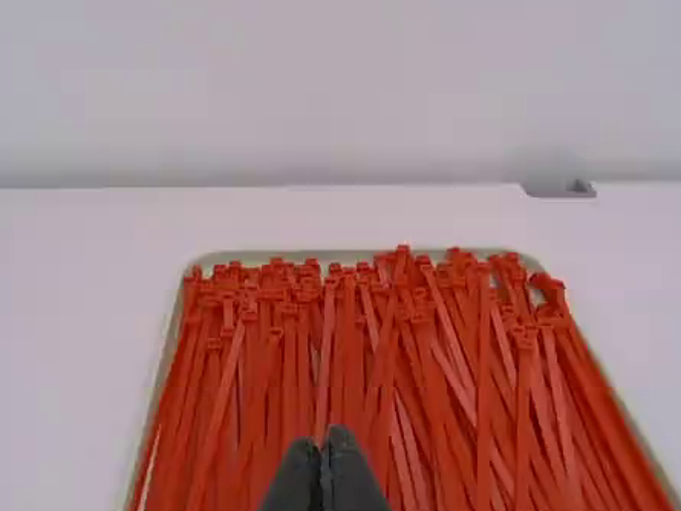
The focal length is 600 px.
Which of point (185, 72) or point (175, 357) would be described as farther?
point (185, 72)

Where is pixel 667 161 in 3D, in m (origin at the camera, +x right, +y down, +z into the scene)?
(0.328, -0.095, 0.605)

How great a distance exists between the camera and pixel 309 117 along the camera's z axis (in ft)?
1.80

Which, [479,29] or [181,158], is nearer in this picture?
[479,29]

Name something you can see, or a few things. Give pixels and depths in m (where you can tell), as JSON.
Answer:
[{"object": "cable ties", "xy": [427, 409]}, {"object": "tray", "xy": [181, 315], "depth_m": 0.391}]

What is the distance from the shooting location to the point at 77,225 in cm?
48.9

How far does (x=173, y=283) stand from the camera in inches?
16.81

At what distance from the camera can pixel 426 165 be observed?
58.6cm

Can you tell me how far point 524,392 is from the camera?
32.8 centimetres

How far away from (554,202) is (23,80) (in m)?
0.49

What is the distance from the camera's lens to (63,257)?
1.472 ft

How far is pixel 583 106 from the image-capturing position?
1.858ft

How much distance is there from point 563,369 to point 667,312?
11.9 centimetres

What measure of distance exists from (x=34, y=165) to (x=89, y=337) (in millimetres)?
259

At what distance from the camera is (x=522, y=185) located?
60.4 cm

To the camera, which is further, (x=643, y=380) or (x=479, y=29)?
(x=479, y=29)

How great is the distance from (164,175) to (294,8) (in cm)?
19.8

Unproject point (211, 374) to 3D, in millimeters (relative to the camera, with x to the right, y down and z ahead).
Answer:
(-74, 68, 340)
